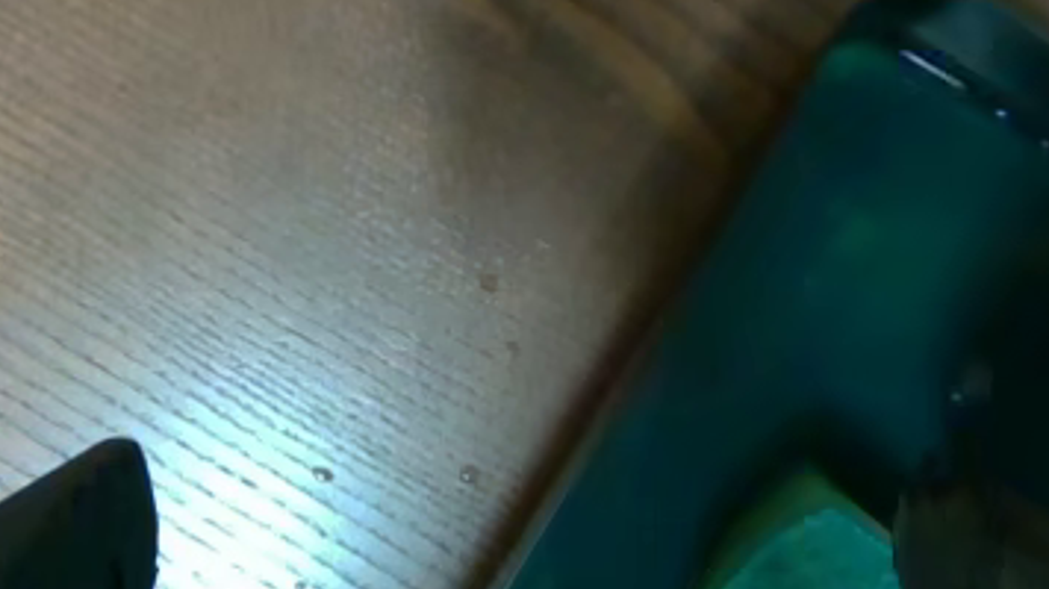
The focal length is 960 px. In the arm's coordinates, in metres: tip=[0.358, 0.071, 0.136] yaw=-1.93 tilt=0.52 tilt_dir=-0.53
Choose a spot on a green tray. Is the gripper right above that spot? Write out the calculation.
Green tray: at (997, 245)
Going straight down, the gripper lands at: (464, 323)
Gap right in the picture: about 0.139 m
Gap up in the picture: about 0.021 m
Picture right, in the arm's axes = (cos(yaw), sin(yaw)) = (cos(-1.93), sin(-1.93)) = (-0.352, -0.936)
Picture up, in the arm's axes = (-sin(yaw), cos(yaw)) = (0.936, -0.352)
Move = gap right * picture right + gap up * picture up = 0.139 * (-0.352, -0.936) + 0.021 * (0.936, -0.352) = (-0.029, -0.137) m
Target = tip + move = (0.358, 0.071) + (-0.029, -0.137) = (0.329, -0.066) m
Distance to move = sqrt((-0.029)^2 + (-0.137)^2) = 0.140 m
Lined up (within 0.02 m)? 0.140 >= 0.02, so no
